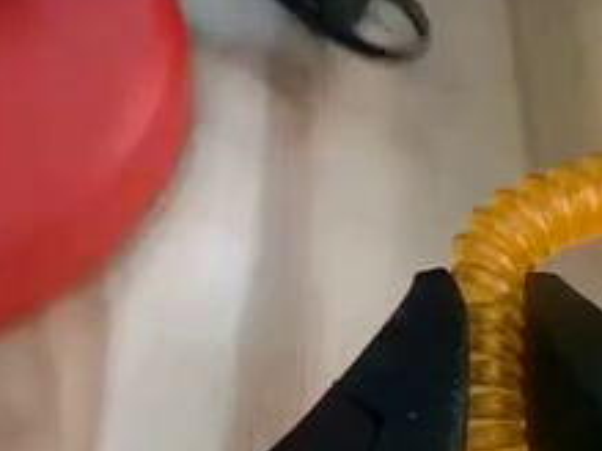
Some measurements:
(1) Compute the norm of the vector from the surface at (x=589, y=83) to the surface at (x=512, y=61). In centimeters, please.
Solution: 2.3 centimetres
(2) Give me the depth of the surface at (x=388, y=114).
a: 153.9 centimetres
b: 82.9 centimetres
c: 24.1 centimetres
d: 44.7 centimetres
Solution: c: 24.1 centimetres
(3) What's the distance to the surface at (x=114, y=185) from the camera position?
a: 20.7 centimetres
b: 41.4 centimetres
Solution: a: 20.7 centimetres
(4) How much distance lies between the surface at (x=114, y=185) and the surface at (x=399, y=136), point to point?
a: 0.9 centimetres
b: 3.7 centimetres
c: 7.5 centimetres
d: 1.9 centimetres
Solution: c: 7.5 centimetres
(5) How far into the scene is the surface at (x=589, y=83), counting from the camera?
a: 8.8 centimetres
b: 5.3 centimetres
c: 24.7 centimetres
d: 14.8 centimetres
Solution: c: 24.7 centimetres
